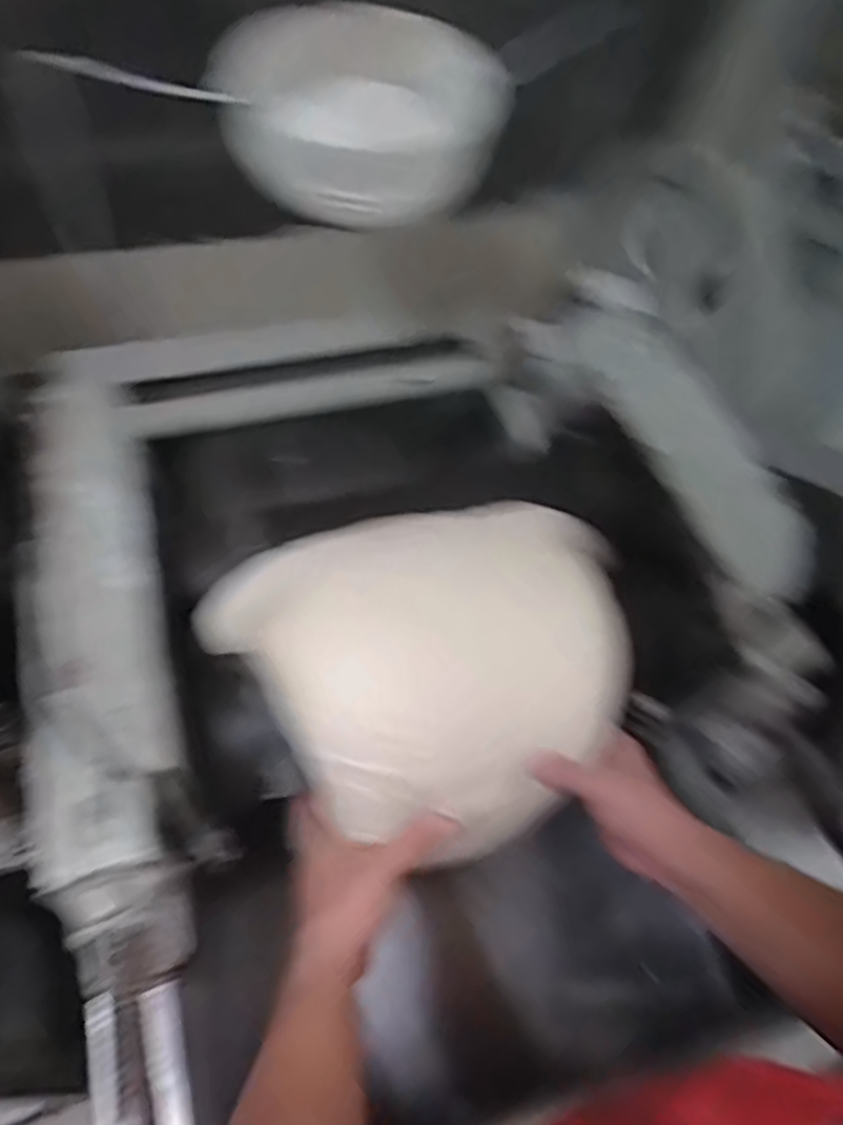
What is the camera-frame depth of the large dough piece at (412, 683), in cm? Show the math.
Edge pixels: (196, 634), (629, 634)
Actual size across the view ≈ 33.1 cm
Size in the image = 629 - 196 = 433 px
Focal length ≈ 740 px
Depth = focal length * actual size / size in the image = 740 * 33.1 / 433 = 56.6 cm
